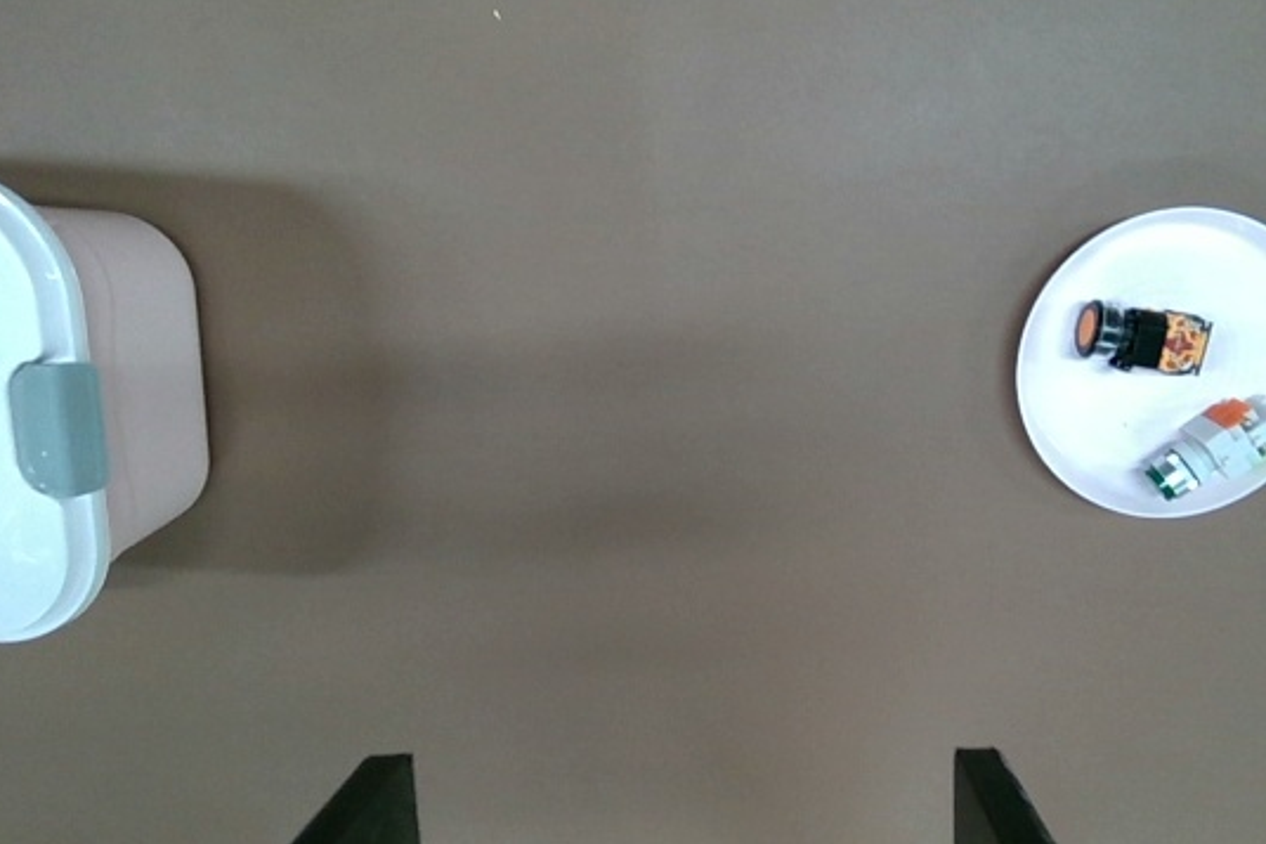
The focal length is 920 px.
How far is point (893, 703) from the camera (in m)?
0.615
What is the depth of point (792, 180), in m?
0.537
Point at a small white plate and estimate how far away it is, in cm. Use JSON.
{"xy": [1186, 256], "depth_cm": 53.0}
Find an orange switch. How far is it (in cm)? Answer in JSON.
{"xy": [1132, 334], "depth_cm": 52.0}
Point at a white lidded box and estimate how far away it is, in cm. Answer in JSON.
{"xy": [53, 436], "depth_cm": 43.4}
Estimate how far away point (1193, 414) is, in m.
0.555
